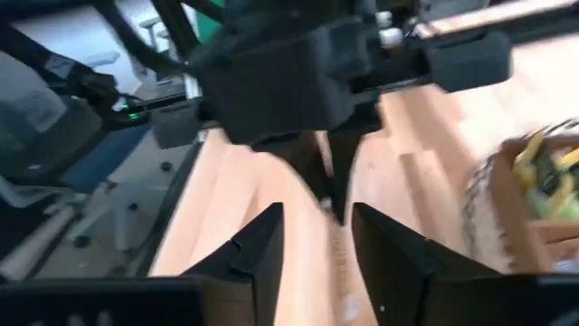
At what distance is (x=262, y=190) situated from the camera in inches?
15.87

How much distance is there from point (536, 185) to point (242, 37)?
260mm

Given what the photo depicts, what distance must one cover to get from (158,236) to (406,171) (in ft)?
1.088

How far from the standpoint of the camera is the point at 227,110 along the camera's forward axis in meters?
0.102

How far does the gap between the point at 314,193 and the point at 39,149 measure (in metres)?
1.602

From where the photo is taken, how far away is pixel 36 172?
1168 millimetres

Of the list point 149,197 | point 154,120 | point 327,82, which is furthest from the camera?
point 149,197

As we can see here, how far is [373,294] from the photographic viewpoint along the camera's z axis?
8.7 cm

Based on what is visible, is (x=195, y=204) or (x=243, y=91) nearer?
(x=243, y=91)

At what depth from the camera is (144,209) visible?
5.438ft

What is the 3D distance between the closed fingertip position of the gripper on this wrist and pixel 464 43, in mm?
95

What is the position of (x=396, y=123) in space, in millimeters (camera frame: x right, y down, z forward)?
(150, -59, 433)

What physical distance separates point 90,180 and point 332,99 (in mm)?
1412

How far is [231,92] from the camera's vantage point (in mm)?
98

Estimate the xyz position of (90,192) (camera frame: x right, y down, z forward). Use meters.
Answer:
(-0.866, 0.122, 1.224)

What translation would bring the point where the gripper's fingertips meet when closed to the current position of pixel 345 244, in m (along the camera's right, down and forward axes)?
(0.043, 0.067, 0.203)

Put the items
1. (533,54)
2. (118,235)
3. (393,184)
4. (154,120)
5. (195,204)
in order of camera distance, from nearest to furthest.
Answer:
(154,120) < (393,184) < (195,204) < (533,54) < (118,235)

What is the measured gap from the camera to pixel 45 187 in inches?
48.32

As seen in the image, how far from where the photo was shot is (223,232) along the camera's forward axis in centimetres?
36.6

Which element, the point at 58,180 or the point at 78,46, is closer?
the point at 58,180

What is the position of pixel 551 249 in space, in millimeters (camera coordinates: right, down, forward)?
(201, 68, 228)

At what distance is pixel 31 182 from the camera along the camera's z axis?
119.0 cm

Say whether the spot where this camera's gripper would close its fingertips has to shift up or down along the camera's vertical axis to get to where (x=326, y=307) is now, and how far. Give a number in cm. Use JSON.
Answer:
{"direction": "down", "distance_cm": 11.5}

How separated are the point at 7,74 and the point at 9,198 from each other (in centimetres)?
53.9

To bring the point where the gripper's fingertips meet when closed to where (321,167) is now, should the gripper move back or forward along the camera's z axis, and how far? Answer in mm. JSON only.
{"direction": "forward", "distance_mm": 71}

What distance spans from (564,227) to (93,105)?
76.5cm

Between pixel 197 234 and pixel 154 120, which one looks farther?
pixel 197 234
